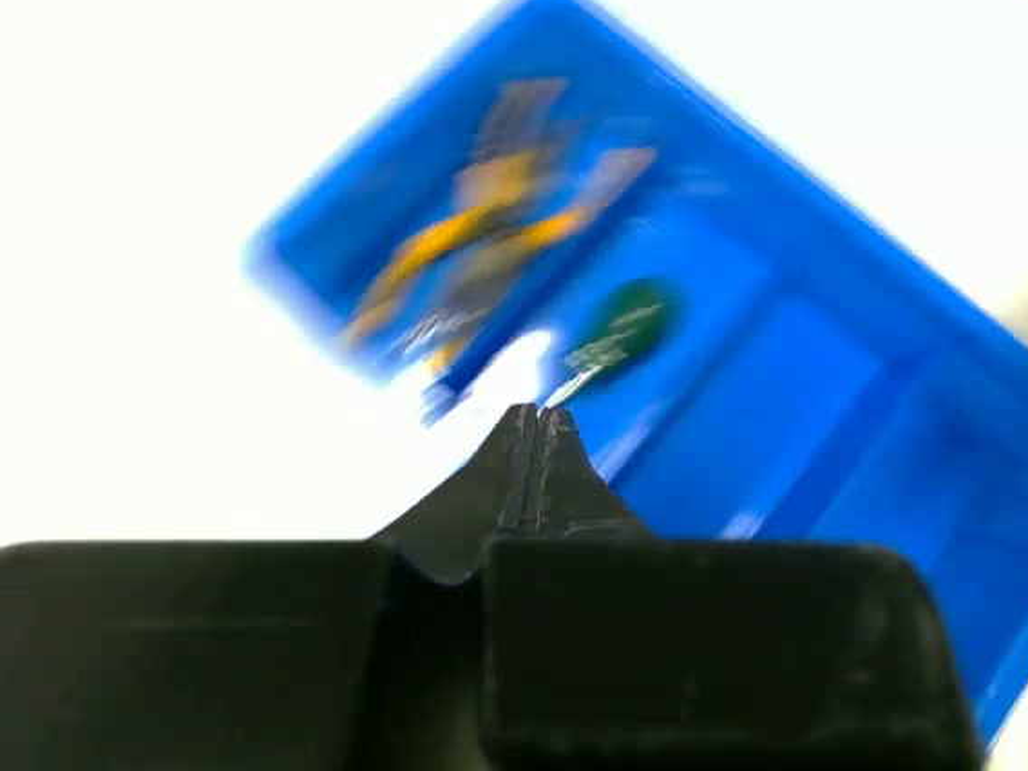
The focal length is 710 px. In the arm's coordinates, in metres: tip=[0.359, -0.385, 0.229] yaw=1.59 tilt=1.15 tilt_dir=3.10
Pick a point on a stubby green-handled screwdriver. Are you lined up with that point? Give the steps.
Stubby green-handled screwdriver: at (634, 319)
Spot straight below the gripper: (505, 485)
Offset right in the image ~ 0.063 m
Offset up in the image ~ 0.082 m
Image right, in the arm's axes = (cos(yaw), sin(yaw)) = (cos(1.59), sin(1.59)) = (-0.019, 1.000)
Image up, in the arm's axes = (-sin(yaw), cos(yaw)) = (-1.000, -0.019)
Move = offset right * image right + offset up * image up = 0.063 * (-0.019, 1.000) + 0.082 * (-1.000, -0.019) = (-0.083, 0.061) m
Target = tip + move = (0.359, -0.385) + (-0.083, 0.061) = (0.276, -0.324) m
Distance to move = sqrt((-0.083)**2 + 0.061**2) = 0.103 m
Lined up (within 0.02 m)? 0.103 >= 0.02, so no
